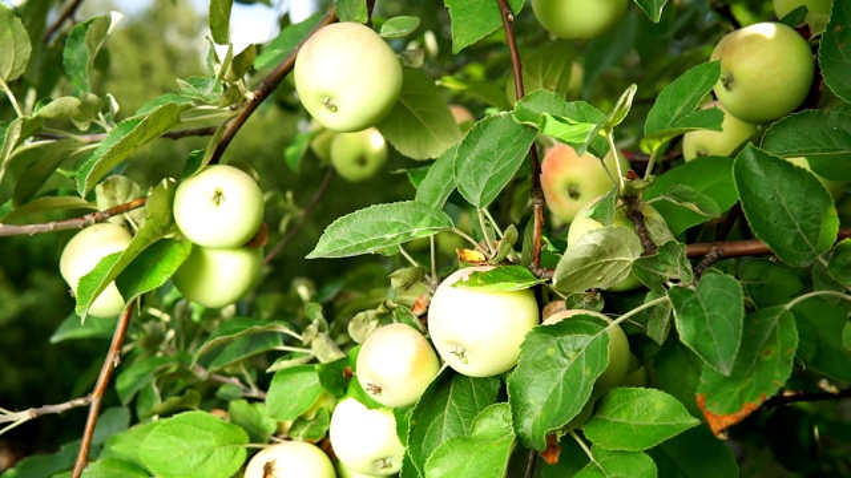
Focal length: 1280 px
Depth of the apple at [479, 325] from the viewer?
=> It's 70.9 centimeters away.
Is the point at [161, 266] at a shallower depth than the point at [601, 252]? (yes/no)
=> No.
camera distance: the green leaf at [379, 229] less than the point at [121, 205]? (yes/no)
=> Yes.
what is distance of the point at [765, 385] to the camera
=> Maybe 64.1 centimeters.
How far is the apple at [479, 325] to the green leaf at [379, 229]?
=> It's about 9.0 centimeters.
